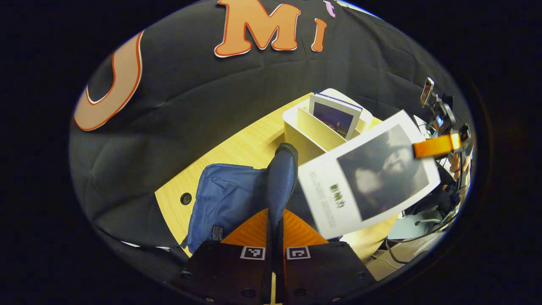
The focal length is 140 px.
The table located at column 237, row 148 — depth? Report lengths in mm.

The camera is 595 millimeters from the table located at column 237, row 148.

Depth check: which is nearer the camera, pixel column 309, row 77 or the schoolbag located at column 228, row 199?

the schoolbag located at column 228, row 199

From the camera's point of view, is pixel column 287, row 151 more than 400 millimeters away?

nope

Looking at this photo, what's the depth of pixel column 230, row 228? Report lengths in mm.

278 millimeters from the camera.

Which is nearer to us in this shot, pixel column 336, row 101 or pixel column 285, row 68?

Pixel column 336, row 101.

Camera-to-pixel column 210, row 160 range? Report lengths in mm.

It's roughly 561 millimeters from the lens.

